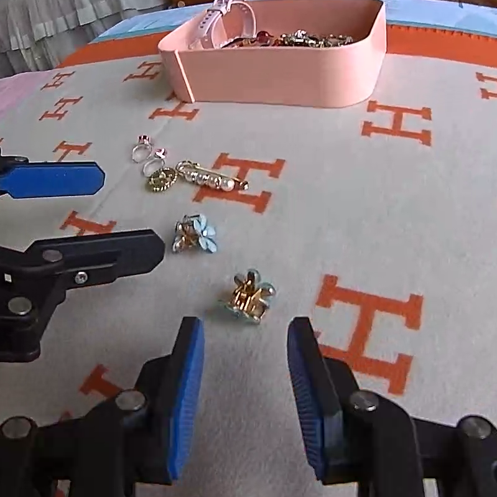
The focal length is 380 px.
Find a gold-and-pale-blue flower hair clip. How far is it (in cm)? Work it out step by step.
Position in the image: (246, 294)
Edges: (241, 318), (259, 274)
Size in pixels = sqrt((259 - 241)**2 + (318 - 274)**2) = 48 px
Actual size ~ 1.9 cm
Depth = focal length * actual size / size in pixels = 380 * 1.9 / 48 = 15.0 cm
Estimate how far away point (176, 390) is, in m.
0.082
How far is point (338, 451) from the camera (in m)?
0.069
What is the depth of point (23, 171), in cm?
17.1
